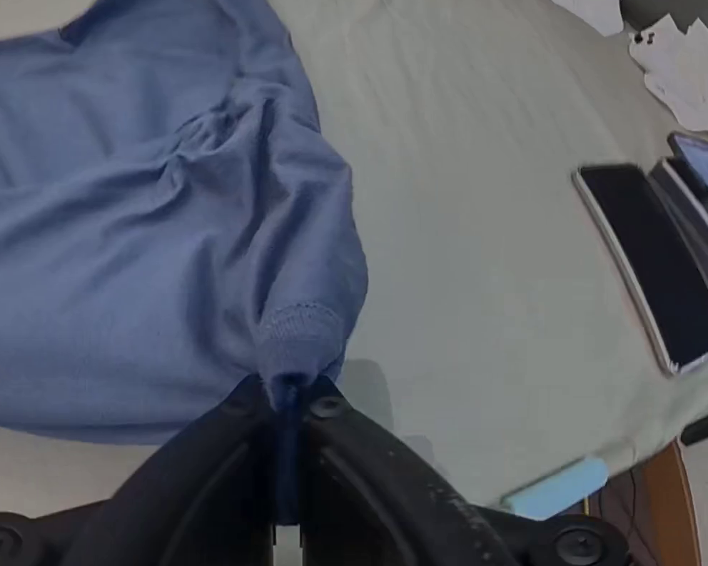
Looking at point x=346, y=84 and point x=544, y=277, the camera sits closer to point x=544, y=277.
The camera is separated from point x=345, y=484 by 73 millimeters.
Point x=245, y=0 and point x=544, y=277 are 324 millimeters apart.
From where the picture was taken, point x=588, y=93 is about 319 millimeters away.
